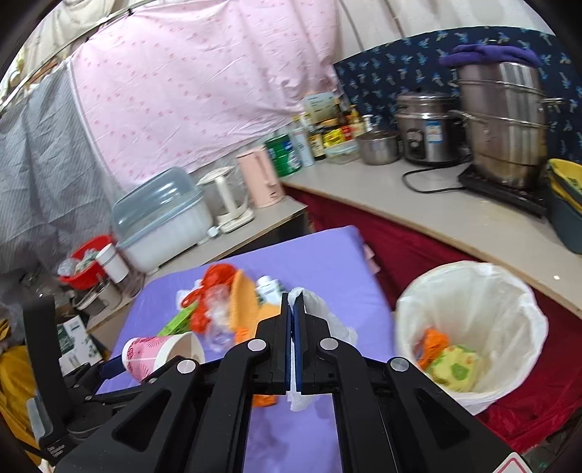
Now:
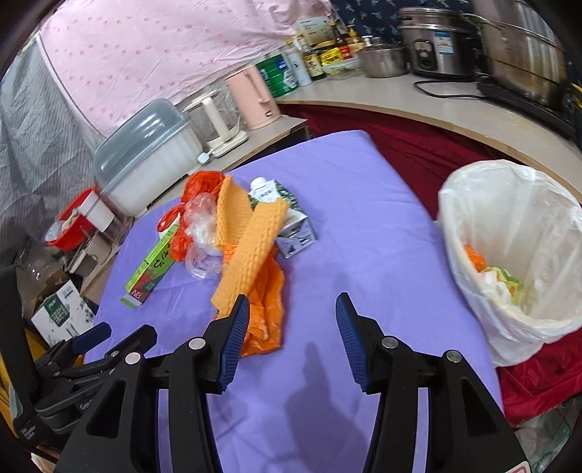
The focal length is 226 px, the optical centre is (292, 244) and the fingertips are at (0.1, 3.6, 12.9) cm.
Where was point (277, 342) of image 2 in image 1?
[273, 399]
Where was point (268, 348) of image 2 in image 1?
[267, 403]
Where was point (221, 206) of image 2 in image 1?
[234, 296]
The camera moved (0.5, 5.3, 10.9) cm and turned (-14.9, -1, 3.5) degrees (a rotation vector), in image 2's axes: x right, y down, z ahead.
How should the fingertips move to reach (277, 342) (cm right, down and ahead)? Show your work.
Same point in image 1: (273, 399)
Lens distortion: too large to triangulate
Estimated depth ~ 19.7 cm
Right of the camera ~ -1.4 cm
Down from the camera ~ 9.1 cm
From the fingertips = (right, down, depth) - fingertips = (-1.4, 9.1, 19.7) - (0.1, 3.6, 12.9) = (-1.5, 5.5, 6.8) cm
If I closed now, would that point be between the fingertips? no
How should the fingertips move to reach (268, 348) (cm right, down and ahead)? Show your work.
Same point in image 1: (267, 403)
Lens distortion: too large to triangulate
Estimated depth ~ 19.4 cm
Right of the camera ~ -2.3 cm
Down from the camera ~ 9.7 cm
From the fingertips = (right, down, depth) - fingertips = (-2.3, 9.7, 19.4) - (0.1, 3.6, 12.9) = (-2.4, 6.1, 6.5) cm
If I closed now, would that point be between the fingertips? no
